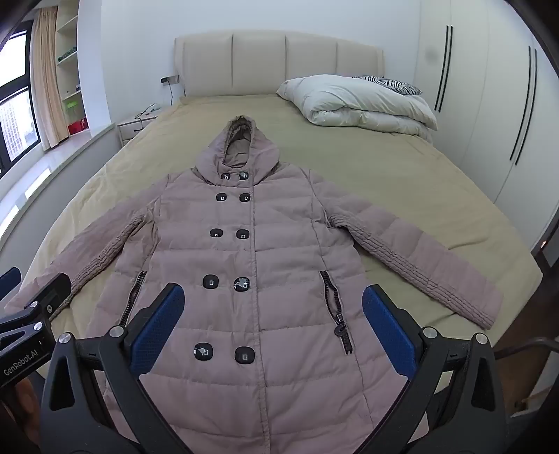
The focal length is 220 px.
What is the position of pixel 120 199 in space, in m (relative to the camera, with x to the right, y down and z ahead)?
(-0.519, -0.102, 0.588)

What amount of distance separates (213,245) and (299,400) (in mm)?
325

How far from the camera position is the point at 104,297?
1.000 feet

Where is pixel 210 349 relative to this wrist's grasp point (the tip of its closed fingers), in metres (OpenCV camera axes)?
(-0.094, 0.133, 0.139)

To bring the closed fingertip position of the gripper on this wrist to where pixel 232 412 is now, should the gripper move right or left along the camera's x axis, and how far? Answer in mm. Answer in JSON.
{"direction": "left", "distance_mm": 58}

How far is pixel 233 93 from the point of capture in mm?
1712

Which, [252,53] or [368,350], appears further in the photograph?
[252,53]

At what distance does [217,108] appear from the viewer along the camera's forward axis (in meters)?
1.386

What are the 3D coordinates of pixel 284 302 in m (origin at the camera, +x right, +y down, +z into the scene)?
(0.012, 0.116, 0.339)

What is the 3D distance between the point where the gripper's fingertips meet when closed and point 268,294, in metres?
0.231

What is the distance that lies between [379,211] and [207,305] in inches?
17.26

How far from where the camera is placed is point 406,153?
980mm

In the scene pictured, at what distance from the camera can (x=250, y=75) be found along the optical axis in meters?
1.617

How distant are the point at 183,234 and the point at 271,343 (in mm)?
292

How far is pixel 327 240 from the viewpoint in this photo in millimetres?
454

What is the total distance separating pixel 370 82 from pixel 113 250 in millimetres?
1776

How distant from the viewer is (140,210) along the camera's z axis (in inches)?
18.29

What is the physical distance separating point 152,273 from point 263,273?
210mm

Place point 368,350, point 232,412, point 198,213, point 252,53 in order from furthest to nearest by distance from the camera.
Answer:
point 252,53 → point 198,213 → point 368,350 → point 232,412

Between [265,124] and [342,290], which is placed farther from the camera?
[265,124]

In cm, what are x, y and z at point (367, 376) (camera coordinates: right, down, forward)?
(13.6, 21.9, 25.4)

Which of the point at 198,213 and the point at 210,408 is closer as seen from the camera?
the point at 210,408

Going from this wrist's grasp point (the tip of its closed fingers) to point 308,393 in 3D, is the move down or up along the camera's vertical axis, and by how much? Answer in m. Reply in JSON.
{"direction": "down", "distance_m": 0.181}

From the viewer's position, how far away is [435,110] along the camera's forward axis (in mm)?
1586

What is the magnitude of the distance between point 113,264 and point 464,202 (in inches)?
48.49

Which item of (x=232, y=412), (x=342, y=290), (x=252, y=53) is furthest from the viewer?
(x=252, y=53)

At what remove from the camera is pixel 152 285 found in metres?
0.338
